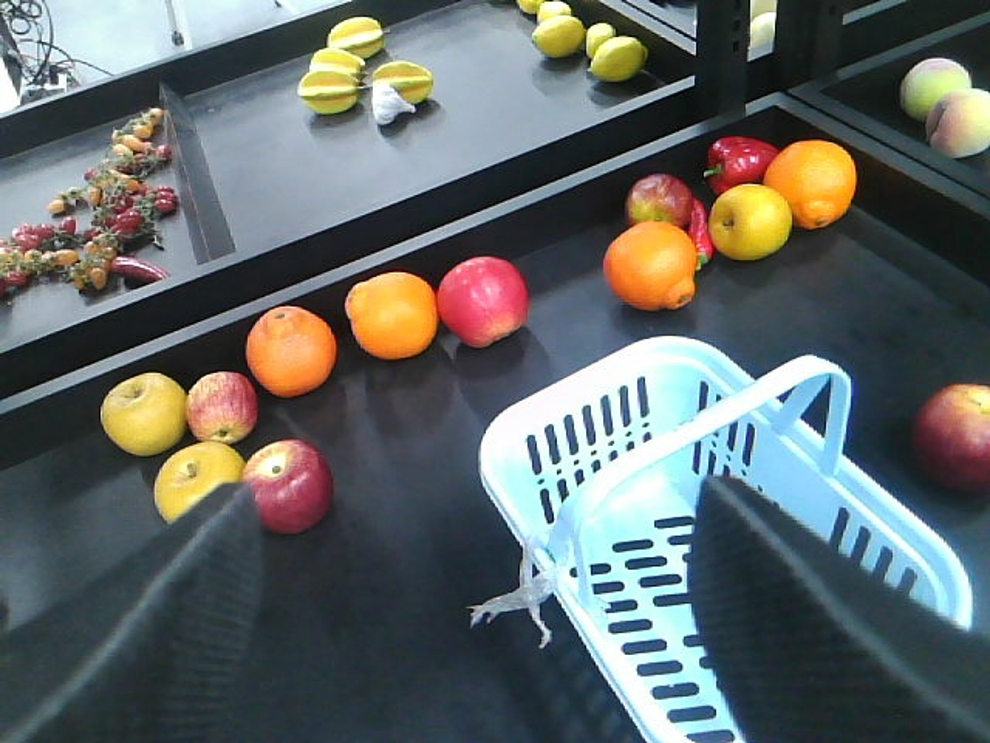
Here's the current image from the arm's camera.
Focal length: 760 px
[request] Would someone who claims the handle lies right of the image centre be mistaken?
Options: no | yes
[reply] no
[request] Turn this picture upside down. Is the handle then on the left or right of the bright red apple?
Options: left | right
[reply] left
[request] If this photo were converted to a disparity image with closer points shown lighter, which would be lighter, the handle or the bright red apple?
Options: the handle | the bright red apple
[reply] the handle
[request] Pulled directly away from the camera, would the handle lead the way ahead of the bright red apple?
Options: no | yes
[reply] no
